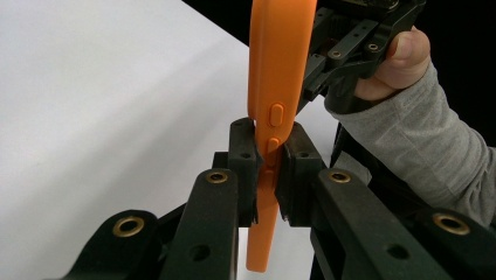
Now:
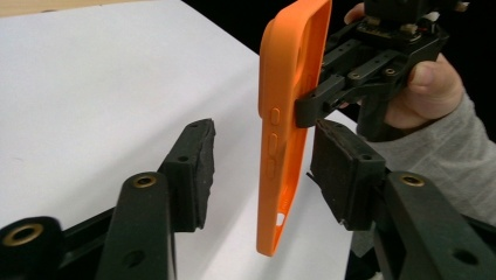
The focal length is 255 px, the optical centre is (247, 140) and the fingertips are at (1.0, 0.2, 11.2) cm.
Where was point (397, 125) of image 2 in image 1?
[366, 97]
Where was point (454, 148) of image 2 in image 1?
[418, 117]
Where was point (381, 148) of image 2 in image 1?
[350, 120]
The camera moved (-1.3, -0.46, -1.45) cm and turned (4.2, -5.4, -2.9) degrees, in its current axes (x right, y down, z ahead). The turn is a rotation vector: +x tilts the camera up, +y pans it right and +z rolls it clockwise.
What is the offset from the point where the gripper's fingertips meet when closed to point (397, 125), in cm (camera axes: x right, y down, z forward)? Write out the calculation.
Match in image 1: (366, 97)
Lens distortion: small
With the camera's turn undone = (366, 97) rotated by (-4.2, 5.4, 2.9) degrees = (397, 121)
Disparity in y = 121 - 125 = -4 px, too small to triangulate
Depth ≈ 26.4 cm
Right of the camera = (x - centre x) * depth / focal length = (397 - 247) * 26.4 / 255 = 15.5 cm
Down from the camera = (y - centre y) * depth / focal length = (125 - 140) * 26.4 / 255 = -1.6 cm
Offset = (right, down, depth) - fingertips = (15.5, -1.6, 26.4) - (1.0, 0.2, 11.2) = (14.5, -1.8, 15.2) cm
Between the fingers? no
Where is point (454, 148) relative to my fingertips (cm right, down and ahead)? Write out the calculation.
Match in image 1: (418, 117)
Lens distortion: small
With the camera's turn undone = (418, 117) rotated by (-4.2, 5.4, 2.9) degrees = (455, 145)
Disparity in y = 145 - 148 = -3 px, too small to triangulate
Depth ≈ 25.7 cm
Right of the camera ≈ 21.1 cm
Down from the camera ≈ 0.9 cm
Offset = (right, down, depth) - fingertips = (21.1, 0.9, 25.7) - (1.0, 0.2, 11.2) = (20.1, 0.7, 14.5) cm
Between the fingers? no
